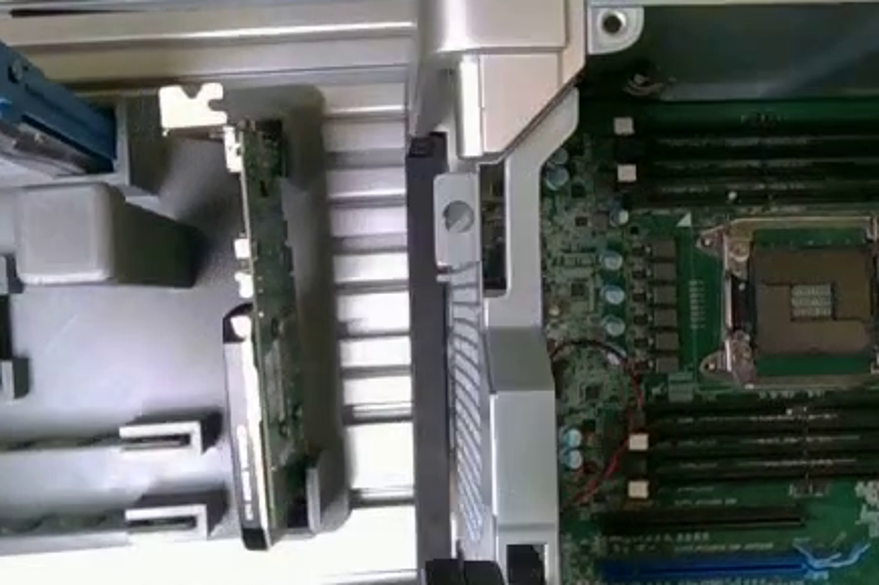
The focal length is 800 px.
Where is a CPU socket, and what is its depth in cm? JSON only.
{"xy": [821, 292], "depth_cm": 35.7}
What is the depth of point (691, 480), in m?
0.355
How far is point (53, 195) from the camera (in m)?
0.227
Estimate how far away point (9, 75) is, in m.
0.242
